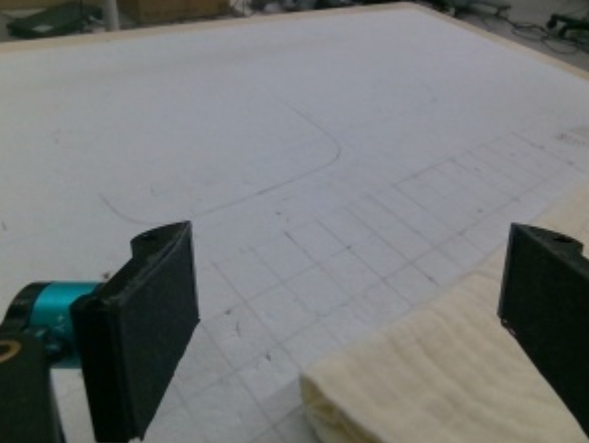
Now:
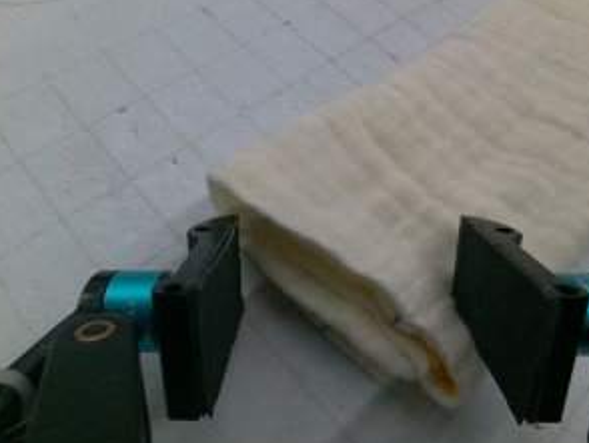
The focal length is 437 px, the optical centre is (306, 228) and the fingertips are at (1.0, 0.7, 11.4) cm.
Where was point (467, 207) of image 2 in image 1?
[504, 407]
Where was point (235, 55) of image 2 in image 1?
[311, 271]
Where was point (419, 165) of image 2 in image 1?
[461, 374]
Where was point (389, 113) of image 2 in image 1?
[435, 333]
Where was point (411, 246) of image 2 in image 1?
[459, 438]
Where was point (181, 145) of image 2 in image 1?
[273, 344]
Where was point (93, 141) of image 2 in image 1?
[207, 336]
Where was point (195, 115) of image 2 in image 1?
[283, 319]
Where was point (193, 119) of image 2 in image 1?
[281, 322]
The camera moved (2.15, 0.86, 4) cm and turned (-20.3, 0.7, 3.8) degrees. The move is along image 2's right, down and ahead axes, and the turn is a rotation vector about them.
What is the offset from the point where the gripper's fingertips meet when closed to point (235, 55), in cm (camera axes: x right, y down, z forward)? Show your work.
In image 1: (311, 271)
Lens distortion: small
With the camera's turn undone = (311, 271) rotated by (20.3, -0.7, -3.8) degrees = (303, 113)
Shift in x = 303 - 235 = 68 px
Pixels from centre = 303 - 306 = -3 px
Depth = (focal length * move right - pixels from centre * move ahead) / shift = (437 * 2.15 - (-3) * 4) / 68 = (939.55 - (-12)) / 68 = 951.55 / 68 = 14.0 cm
Right of the camera = (x - centre x) * depth / focal length = (235 - 306) * 14.0 / 437 = -2.3 cm
Down from the camera = (y - centre y) * depth / focal length = (55 - 228) * 14.0 / 437 = -5.5 cm
Offset = (right, down, depth) - fingertips = (-2.3, -5.5, 14.0) - (1.0, 0.7, 11.4) = (-3.3, -6.2, 2.6) cm
Between the fingers? no
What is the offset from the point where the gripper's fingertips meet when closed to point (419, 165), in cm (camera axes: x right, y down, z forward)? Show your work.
In image 1: (461, 374)
Lens distortion: small
With the camera's turn undone = (461, 374) rotated by (20.3, -0.7, -3.8) degrees = (452, 204)
Shift in y = 204 - 165 = 39 px
Pixels from centre = 204 - 228 = -24 px
Depth = (focal length * move down - pixels from centre * move ahead) / shift = (437 * 0.86 - (-24) * 4) / 39 = (375.82 - (-96)) / 39 = 471.82 / 39 = 12.1 cm
Right of the camera = (x - centre x) * depth / focal length = (419 - 306) * 12.1 / 437 = 3.1 cm
Down from the camera = (y - centre y) * depth / focal length = (165 - 228) * 12.1 / 437 = -1.7 cm
Offset = (right, down, depth) - fingertips = (3.1, -1.7, 12.1) - (1.0, 0.7, 11.4) = (2.1, -2.4, 0.7) cm
Between the fingers? no
